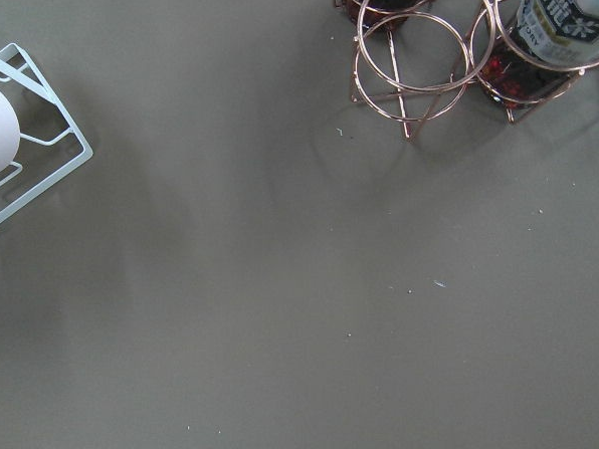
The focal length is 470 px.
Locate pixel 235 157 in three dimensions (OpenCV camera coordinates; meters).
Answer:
(-0.057, -0.060, 0.417)

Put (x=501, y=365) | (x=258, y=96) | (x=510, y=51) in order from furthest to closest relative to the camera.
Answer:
(x=258, y=96)
(x=501, y=365)
(x=510, y=51)

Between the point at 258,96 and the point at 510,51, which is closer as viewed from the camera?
the point at 510,51

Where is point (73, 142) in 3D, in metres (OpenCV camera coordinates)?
(-0.207, -0.076, 0.427)

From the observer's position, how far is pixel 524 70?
336 mm

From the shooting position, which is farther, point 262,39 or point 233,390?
point 262,39

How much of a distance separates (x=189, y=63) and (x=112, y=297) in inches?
8.77

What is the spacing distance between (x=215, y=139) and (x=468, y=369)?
11.54 inches

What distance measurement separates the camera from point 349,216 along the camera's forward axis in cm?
40.5

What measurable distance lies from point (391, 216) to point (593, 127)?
18.7 centimetres

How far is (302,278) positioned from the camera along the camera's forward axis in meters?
0.403

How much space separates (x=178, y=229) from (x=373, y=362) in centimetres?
20.4

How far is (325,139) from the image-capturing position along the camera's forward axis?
1.356 ft

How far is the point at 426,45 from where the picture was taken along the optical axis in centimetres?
41.4

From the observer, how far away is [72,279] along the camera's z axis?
16.39 inches

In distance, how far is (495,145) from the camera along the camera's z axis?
40.3 cm

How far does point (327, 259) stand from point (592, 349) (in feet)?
0.746

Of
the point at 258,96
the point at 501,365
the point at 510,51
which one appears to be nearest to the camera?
the point at 510,51

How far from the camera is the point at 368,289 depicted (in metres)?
0.398

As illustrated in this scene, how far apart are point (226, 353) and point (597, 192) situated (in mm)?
341

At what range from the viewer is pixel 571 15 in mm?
253

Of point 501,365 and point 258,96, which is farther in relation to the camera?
point 258,96

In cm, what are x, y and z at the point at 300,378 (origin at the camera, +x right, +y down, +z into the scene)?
(0.0, 13.0, 39.5)
